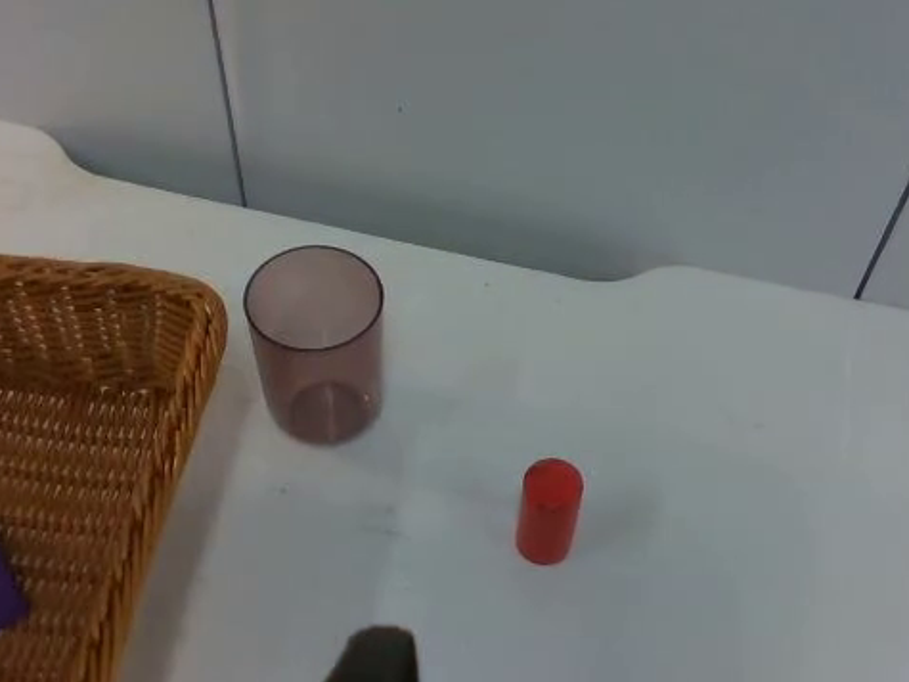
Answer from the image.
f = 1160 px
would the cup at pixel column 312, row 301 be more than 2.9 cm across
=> yes
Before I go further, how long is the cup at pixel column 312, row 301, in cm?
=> close to 10.9 cm
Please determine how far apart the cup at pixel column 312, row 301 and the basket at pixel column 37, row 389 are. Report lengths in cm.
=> Just about 16.3 cm.
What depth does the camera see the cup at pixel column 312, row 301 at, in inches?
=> Depth: 24.5 in.
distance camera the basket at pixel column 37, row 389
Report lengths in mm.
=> Maybe 645 mm.
